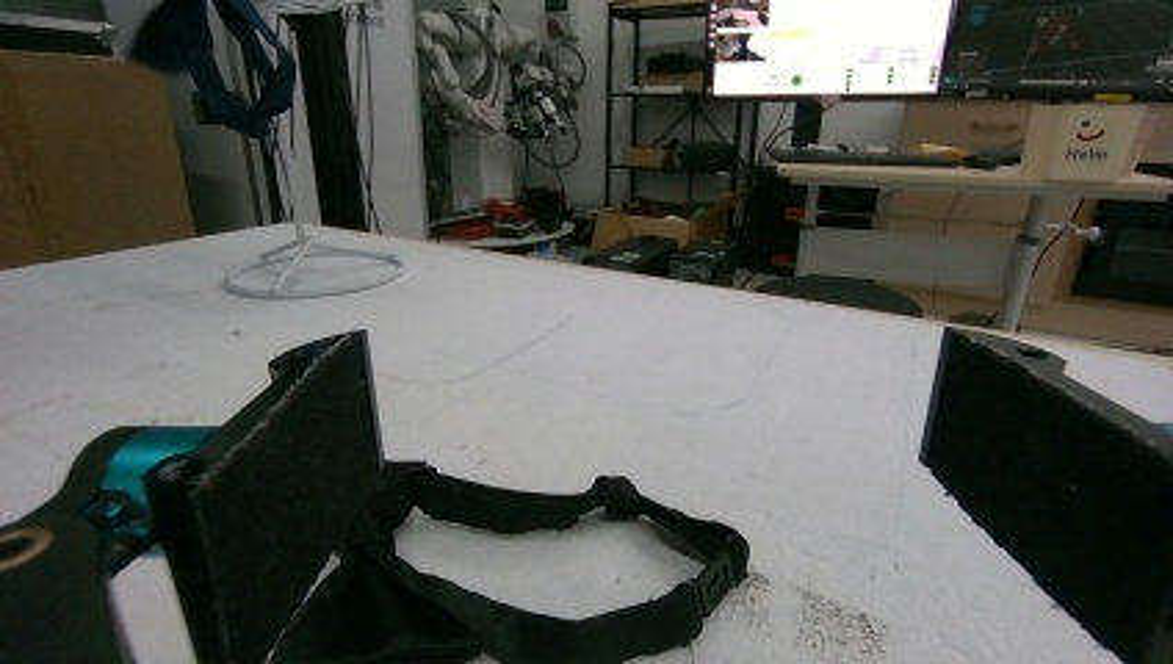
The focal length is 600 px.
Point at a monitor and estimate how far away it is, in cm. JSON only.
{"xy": [795, 48], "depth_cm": 159.1}
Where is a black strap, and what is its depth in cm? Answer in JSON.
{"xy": [385, 612], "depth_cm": 15.1}
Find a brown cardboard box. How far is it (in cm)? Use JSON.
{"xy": [92, 172], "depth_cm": 179.1}
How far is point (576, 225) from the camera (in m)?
3.363
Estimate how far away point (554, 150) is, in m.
3.528
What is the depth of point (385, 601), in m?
0.154
